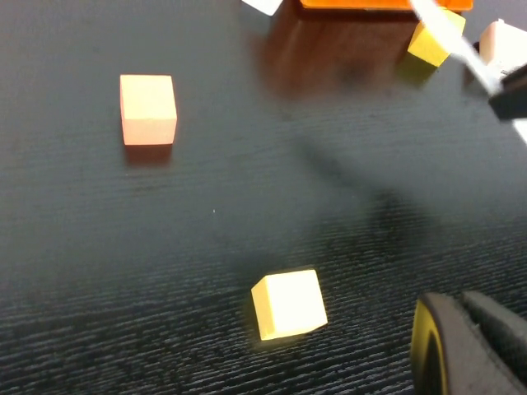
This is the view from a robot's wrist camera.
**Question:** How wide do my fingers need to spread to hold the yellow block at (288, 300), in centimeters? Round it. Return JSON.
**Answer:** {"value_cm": 5}

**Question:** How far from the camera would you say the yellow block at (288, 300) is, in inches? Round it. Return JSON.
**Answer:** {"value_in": 12}

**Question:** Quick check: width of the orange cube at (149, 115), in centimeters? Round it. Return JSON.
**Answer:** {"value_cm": 4}

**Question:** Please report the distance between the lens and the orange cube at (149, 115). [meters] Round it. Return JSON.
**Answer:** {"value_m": 0.35}

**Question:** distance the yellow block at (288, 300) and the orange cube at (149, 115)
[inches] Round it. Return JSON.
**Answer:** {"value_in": 6}

